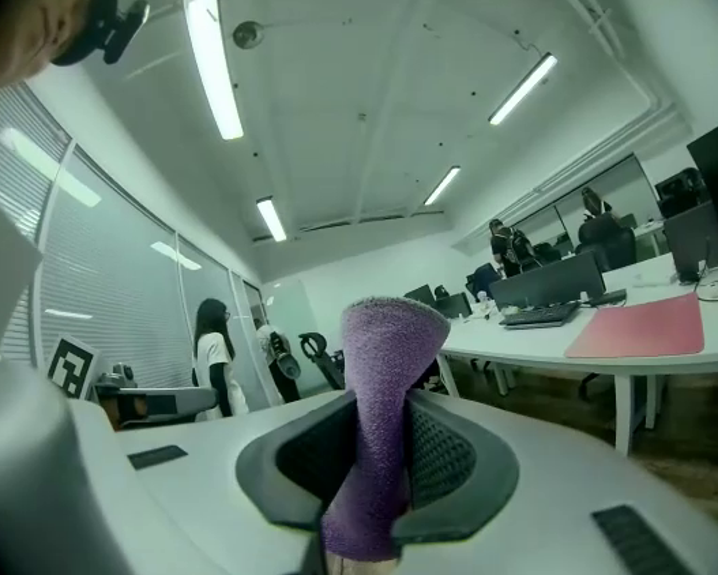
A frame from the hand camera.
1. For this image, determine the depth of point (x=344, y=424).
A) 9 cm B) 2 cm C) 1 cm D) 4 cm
A
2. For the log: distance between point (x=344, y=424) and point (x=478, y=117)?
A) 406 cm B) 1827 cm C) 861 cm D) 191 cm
A
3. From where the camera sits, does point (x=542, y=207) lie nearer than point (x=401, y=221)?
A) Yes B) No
A
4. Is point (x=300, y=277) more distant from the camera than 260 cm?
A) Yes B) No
A
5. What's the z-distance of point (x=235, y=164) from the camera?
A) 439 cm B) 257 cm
B
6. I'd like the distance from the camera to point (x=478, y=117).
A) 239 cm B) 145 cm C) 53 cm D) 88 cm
A
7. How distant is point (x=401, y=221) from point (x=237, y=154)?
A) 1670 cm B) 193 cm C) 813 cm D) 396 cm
D
